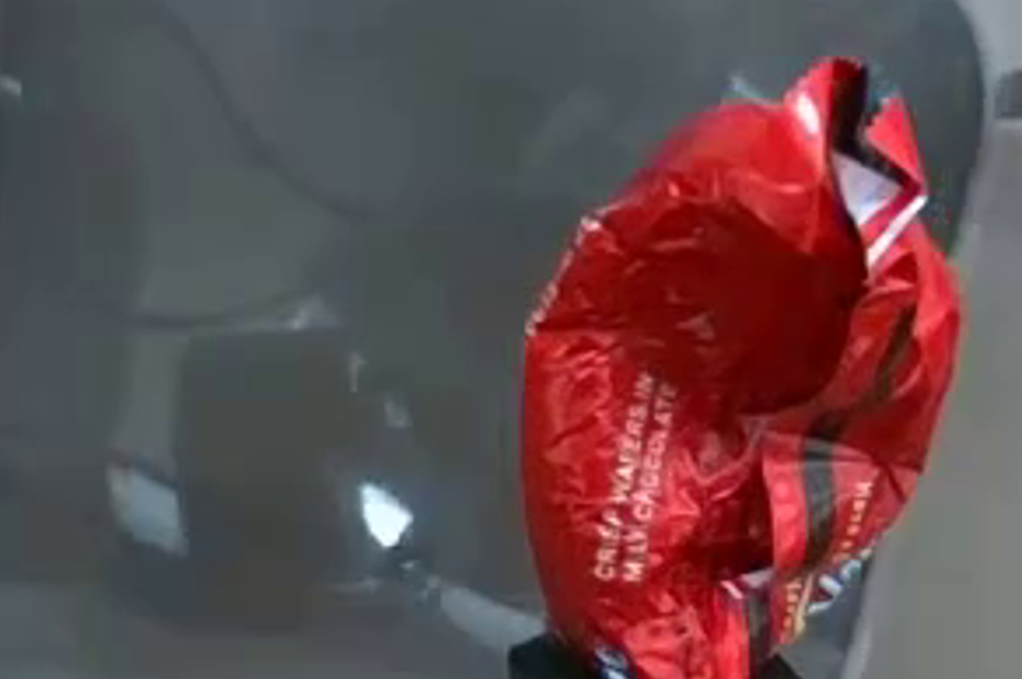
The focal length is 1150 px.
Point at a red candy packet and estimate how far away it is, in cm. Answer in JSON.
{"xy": [747, 320], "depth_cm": 8.4}
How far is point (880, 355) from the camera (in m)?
0.084
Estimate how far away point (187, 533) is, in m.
0.154
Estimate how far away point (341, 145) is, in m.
0.143
